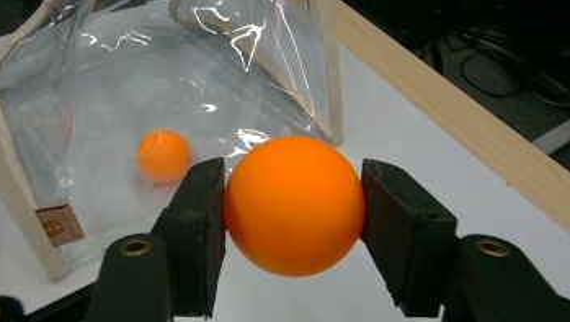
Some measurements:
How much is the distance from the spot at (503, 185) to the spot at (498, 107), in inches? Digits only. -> 50.9
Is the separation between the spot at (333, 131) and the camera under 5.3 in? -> no
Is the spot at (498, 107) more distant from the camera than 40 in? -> yes
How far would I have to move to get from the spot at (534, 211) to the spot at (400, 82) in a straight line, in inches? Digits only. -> 7.7
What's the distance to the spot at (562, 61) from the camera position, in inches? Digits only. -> 64.1
